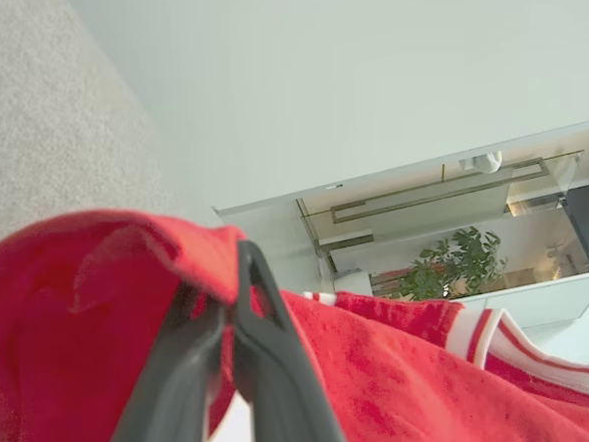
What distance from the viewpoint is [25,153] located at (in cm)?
20.0

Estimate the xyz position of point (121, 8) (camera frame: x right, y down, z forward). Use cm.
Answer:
(-21.6, -27.0, 59.1)

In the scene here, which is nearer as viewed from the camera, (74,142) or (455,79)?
(74,142)

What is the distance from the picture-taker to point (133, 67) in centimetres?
66.4

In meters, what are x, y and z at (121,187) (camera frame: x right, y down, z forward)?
(-0.107, -0.021, 0.292)

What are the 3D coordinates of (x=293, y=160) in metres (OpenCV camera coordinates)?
(-0.002, -0.109, 0.885)

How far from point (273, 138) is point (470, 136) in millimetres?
340

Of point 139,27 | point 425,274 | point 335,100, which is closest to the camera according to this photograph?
point 139,27

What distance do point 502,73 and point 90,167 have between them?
0.698m

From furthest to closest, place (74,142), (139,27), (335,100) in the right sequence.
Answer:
(335,100) → (139,27) → (74,142)

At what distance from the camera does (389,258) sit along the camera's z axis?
494.3 centimetres

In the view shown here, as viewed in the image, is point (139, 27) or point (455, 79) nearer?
point (139, 27)

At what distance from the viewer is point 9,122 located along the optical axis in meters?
0.194

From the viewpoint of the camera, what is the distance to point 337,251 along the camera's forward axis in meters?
4.904

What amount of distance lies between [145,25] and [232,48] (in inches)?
4.82

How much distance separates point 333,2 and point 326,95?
0.154 m

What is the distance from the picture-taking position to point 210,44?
2.160ft

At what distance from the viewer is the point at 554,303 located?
3.996 m

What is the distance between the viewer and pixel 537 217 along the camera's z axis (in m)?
4.845

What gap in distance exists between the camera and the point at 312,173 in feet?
3.047

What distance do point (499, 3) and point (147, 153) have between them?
538 mm

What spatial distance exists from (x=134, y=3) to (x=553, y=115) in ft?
2.269

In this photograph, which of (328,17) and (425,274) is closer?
(328,17)
